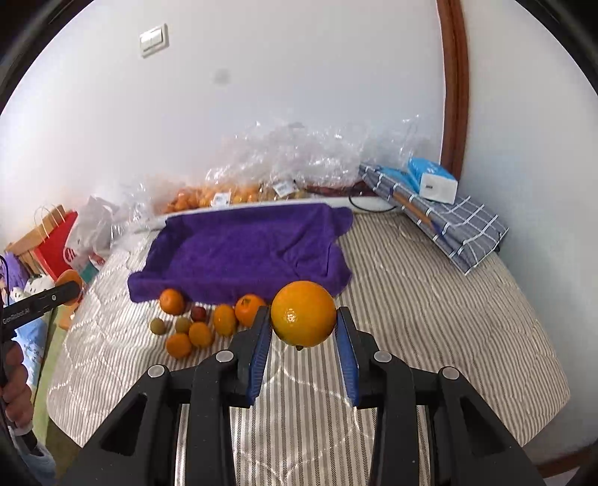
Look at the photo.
proximity winner point [329, 388] vs the purple towel at [250, 247]: point [329, 388]
the blue box at [431, 177] depth from viewpoint: 15.9 inches
point [427, 268] depth estimate: 13.3 inches
farther from viewpoint point [375, 147] vs point [404, 249]: point [375, 147]
sensor-to-point [328, 62] distance: 16.4 inches
point [371, 255] depth (from camera): 14.8 inches
point [359, 441] camera range: 6.6 inches
